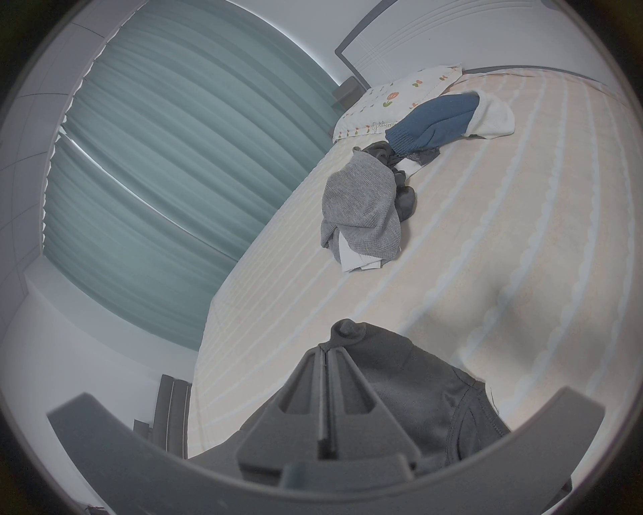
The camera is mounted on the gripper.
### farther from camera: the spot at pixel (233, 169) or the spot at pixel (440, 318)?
the spot at pixel (233, 169)

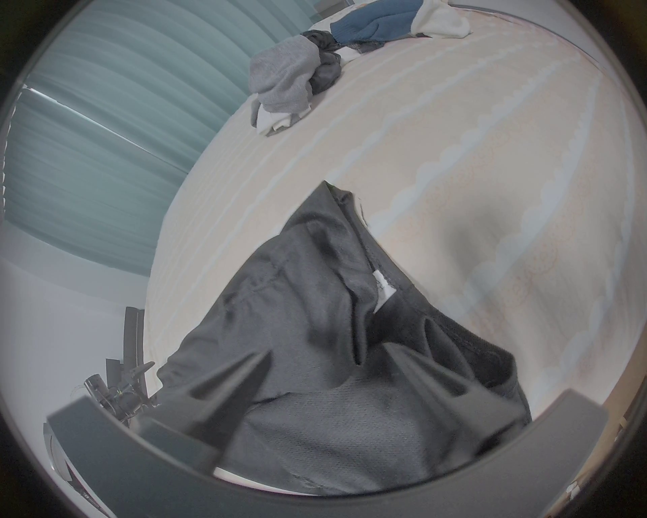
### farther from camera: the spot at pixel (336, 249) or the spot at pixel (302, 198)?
the spot at pixel (302, 198)

